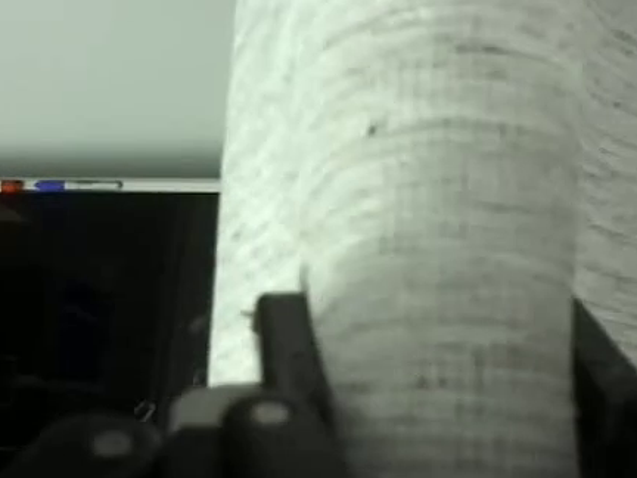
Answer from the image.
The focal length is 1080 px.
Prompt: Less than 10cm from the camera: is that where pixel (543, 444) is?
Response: No.

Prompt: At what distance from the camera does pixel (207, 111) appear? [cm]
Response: Approximately 158.7cm.

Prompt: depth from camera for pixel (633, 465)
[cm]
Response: About 13.5cm from the camera.

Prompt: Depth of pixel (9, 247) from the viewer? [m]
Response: Estimated at 1.574m.

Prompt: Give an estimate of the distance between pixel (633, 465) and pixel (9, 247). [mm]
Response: Close to 1523mm.

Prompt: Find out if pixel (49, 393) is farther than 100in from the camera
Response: No.

